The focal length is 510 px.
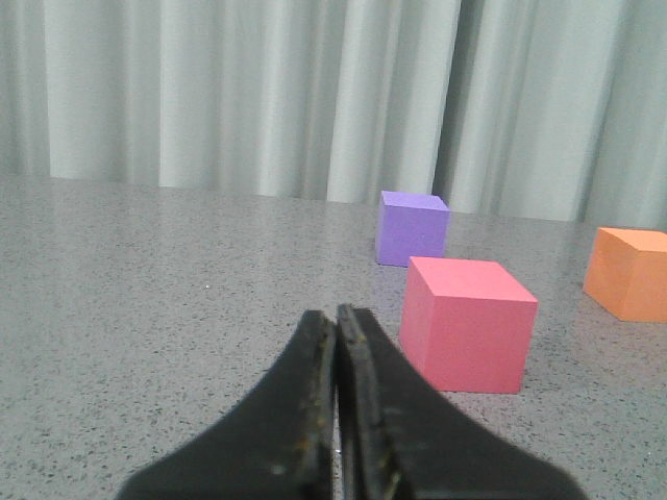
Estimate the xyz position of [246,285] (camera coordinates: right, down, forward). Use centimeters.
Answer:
(-7.1, 4.8, 41.4)

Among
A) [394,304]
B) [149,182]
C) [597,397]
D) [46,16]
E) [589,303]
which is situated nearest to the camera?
[597,397]

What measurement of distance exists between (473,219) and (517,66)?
0.218 m

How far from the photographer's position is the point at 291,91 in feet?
2.236

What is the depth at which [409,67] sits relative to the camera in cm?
68.7

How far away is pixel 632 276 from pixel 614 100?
40.9cm

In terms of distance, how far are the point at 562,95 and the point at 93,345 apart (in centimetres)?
64.4

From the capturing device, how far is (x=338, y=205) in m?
0.689

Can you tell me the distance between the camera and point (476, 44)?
2.214 feet

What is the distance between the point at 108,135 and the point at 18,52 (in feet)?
0.486

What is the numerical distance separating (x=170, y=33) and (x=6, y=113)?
25.4 cm

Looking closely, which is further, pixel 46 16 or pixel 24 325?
pixel 46 16

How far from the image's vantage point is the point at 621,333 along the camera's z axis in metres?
0.397

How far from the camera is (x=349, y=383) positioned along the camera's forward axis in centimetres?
10.0

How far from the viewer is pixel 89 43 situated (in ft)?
2.165

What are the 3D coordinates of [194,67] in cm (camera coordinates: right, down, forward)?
(-18.3, -20.9, 67.1)

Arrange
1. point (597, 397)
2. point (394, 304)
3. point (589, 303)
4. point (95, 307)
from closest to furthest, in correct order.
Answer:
point (597, 397) → point (95, 307) → point (394, 304) → point (589, 303)

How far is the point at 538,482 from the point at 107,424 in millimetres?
240

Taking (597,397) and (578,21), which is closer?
(597,397)

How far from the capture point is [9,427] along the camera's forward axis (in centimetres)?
23.9

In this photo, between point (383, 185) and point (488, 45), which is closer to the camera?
point (488, 45)

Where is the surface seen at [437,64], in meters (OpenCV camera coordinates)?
(0.134, -0.213, 0.671)

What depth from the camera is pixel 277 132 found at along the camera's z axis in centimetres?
68.8
